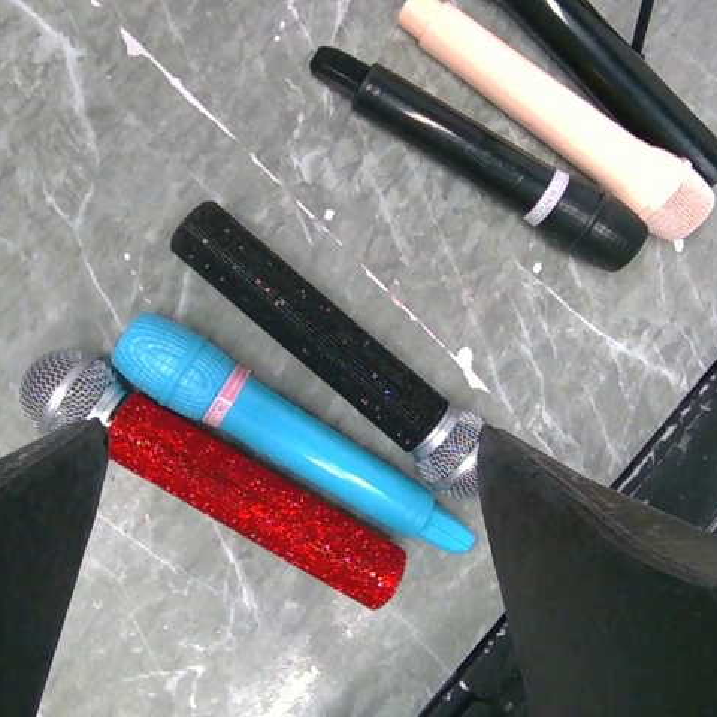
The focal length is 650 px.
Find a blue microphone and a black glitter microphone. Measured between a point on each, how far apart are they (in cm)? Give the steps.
Blue microphone: pixel (284, 435), depth ~ 36.3 cm
Black glitter microphone: pixel (312, 336), depth ~ 36.9 cm
Offset across the image ~ 5.8 cm
Depth offset = 36.9 - 36.3 = 0.6 cm
Distance = sqrt(offset across the image**2 + depth offset**2) = sqrt(5.8**2 + 0.6**2) = 5.8 cm
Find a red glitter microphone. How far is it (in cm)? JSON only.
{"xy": [253, 505], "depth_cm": 35.4}
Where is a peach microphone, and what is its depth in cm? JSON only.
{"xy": [559, 112], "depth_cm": 40.6}
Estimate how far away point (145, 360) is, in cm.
35.1
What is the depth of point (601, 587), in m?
0.085
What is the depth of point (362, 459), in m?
0.370
